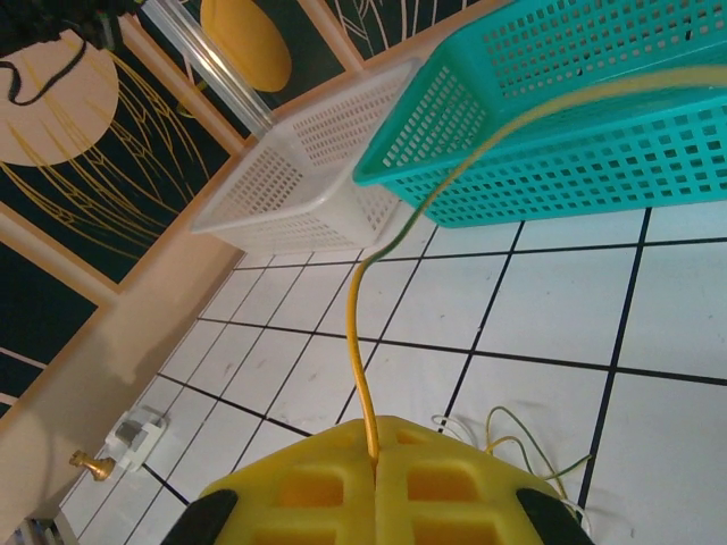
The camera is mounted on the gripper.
teal basket position in the image = (591,136)
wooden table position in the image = wooden table not visible
